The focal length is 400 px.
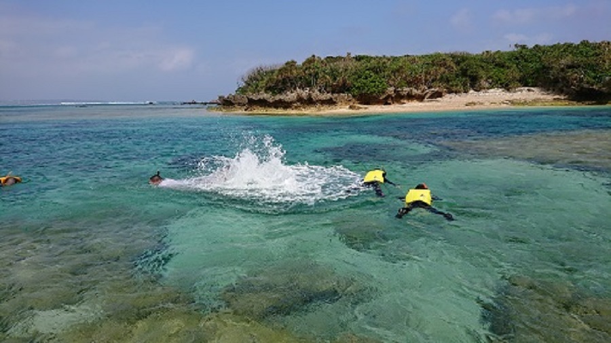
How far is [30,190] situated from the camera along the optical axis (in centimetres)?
1473

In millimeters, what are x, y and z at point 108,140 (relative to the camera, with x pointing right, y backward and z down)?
(-15229, -31172, -2359)

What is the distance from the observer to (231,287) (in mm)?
7473

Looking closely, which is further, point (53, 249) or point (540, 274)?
point (53, 249)

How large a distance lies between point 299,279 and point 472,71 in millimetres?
67251

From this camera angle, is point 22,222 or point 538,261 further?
point 22,222

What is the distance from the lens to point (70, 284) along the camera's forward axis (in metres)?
7.56

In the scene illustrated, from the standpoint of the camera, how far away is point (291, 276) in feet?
25.6

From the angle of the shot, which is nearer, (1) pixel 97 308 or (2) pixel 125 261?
(1) pixel 97 308

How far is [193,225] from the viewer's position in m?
10.9

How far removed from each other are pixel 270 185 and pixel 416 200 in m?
5.72

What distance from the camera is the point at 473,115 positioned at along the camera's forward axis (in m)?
46.9

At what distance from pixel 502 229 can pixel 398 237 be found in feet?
8.86

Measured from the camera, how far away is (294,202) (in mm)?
12727

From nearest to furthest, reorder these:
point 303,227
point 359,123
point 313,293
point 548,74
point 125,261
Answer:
point 313,293 < point 125,261 < point 303,227 < point 359,123 < point 548,74

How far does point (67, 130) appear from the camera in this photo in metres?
40.6

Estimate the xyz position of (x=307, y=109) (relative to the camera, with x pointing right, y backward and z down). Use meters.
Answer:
(0.25, -59.94, -9.27)

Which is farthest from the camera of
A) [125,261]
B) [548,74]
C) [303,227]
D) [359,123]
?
[548,74]

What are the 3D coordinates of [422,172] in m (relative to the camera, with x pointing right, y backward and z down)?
(4.92, -16.97, 0.06)

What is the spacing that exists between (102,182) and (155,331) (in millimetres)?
11452

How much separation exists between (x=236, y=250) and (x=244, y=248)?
0.22 metres

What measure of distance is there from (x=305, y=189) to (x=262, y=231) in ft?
13.5

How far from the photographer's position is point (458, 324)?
20.6 ft
